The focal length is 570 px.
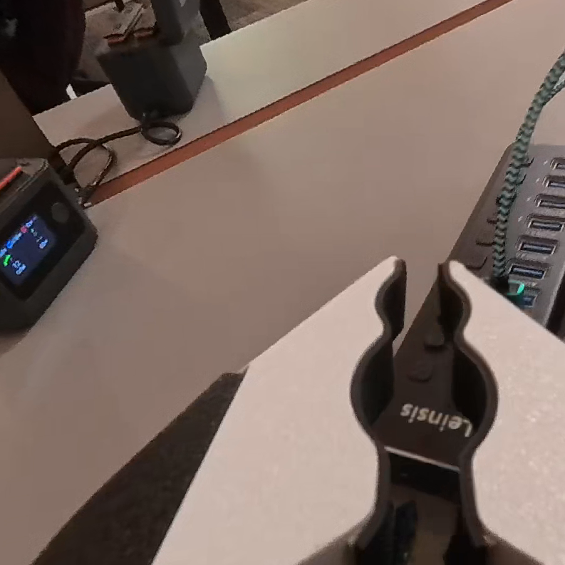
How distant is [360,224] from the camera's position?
28.7 cm

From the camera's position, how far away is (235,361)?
24.6 centimetres

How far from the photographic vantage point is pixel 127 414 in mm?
244

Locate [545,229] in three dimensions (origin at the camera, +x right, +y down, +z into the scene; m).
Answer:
(0.103, -0.021, 0.207)

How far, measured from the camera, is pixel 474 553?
6.6cm

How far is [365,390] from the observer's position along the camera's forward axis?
0.310 feet

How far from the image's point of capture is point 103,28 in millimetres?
3341

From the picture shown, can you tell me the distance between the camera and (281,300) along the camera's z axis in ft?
0.87

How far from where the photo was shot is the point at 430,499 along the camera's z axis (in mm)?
171

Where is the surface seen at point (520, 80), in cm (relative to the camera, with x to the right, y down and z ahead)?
(15.0, -12.6, 34.3)

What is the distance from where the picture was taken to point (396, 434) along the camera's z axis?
166mm
